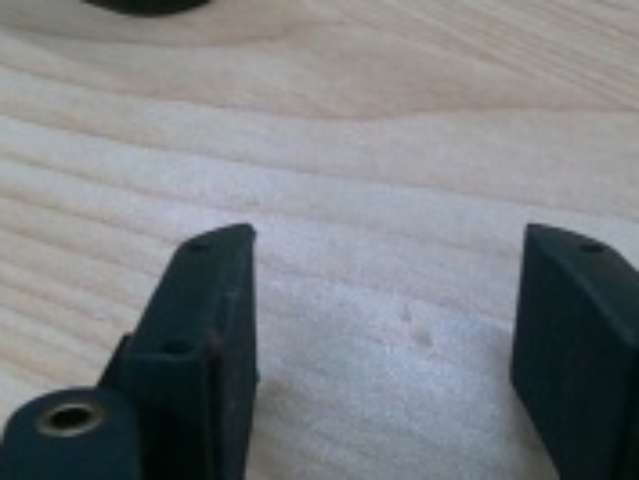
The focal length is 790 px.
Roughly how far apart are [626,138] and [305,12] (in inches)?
2.52

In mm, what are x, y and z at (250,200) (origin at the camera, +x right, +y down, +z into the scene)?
(-11, -6, 130)

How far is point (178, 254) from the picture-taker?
9.1 centimetres

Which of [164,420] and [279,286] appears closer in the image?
[164,420]

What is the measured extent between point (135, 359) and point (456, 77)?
0.296 feet

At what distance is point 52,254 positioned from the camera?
5.02 inches

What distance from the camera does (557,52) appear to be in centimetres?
14.1

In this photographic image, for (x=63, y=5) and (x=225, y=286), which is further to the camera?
(x=63, y=5)

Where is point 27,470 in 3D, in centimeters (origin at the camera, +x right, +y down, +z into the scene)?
(-2.2, 1.8, 5.9)

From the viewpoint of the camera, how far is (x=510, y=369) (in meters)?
0.110

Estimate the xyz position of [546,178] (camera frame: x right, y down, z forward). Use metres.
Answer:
(0.037, -0.010, 0.127)

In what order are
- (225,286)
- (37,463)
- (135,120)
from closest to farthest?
1. (37,463)
2. (225,286)
3. (135,120)

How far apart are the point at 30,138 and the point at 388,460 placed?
0.280 ft

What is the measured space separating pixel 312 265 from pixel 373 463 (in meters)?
0.033

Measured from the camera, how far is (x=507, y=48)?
143mm

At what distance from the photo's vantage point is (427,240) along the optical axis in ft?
0.403

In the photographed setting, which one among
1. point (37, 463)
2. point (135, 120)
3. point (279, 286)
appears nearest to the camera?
point (37, 463)

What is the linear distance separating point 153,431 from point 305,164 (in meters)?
0.070

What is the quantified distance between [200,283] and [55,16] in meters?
0.098

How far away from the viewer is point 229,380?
0.250 feet

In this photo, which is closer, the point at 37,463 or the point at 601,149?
the point at 37,463

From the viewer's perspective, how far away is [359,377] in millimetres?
112

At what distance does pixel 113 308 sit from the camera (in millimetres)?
121
